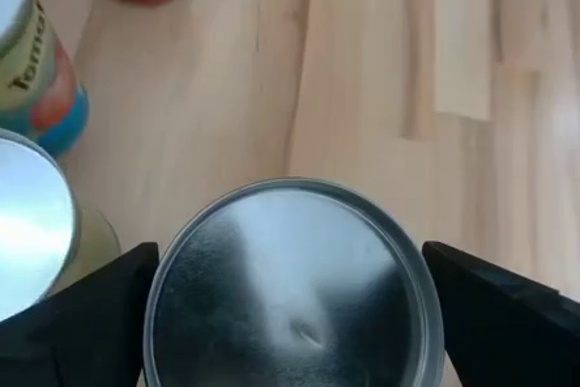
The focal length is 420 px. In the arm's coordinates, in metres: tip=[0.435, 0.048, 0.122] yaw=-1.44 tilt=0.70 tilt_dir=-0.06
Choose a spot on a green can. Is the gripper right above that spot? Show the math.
Green can: at (290, 300)
Going straight down, the gripper lands at: (296, 257)
Error right in the picture: about -0.005 m
Error up in the picture: about -0.012 m
Picture right, in the arm's axes = (cos(yaw), sin(yaw)) = (cos(-1.44), sin(-1.44)) = (0.130, -0.991)
Picture up, in the arm's axes = (-sin(yaw), cos(yaw)) = (0.991, 0.130)
Move = error right * picture right + error up * picture up = -0.005 * (0.130, -0.991) + (-0.012) * (0.991, 0.130) = (-0.013, 0.003) m
New position = tip + move = (0.435, 0.048) + (-0.013, 0.003) = (0.422, 0.051) m
Distance to move = sqrt((-0.013)^2 + 0.003^2) = 0.013 m
Lined up (within 0.02 m)? 0.013 < 0.02, so yes
